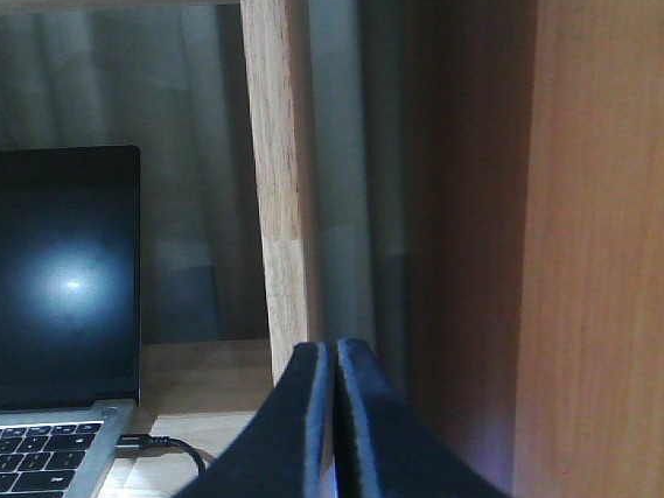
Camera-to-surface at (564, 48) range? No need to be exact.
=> Looks like 10 in.
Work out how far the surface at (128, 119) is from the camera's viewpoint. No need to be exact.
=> I'd estimate 24 in.
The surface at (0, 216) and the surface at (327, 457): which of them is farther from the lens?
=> The surface at (0, 216) is more distant.
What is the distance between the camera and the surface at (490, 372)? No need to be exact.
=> Roughly 17 in.
